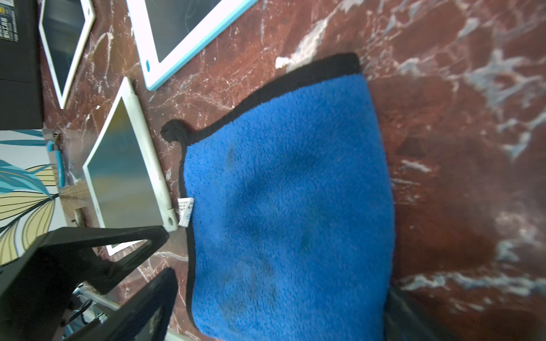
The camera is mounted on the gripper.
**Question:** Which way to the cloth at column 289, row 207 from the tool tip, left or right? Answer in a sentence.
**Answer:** Relative to the gripper, the cloth at column 289, row 207 is on the right.

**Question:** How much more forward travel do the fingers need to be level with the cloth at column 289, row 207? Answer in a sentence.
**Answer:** Ignoring sideways offset, the cloth at column 289, row 207 is ahead of the fingertips along the gripper's pointing direction by 2cm.

